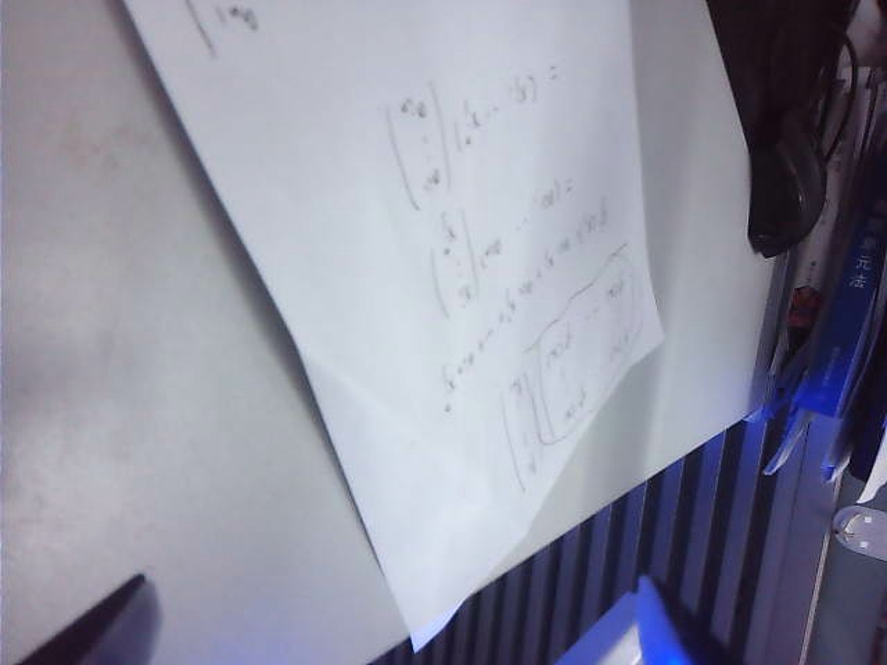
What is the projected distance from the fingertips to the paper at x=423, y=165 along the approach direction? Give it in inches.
Around 4.7 in
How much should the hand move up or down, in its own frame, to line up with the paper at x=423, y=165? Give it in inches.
Up: 1.3 in
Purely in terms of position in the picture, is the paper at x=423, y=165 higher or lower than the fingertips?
Higher
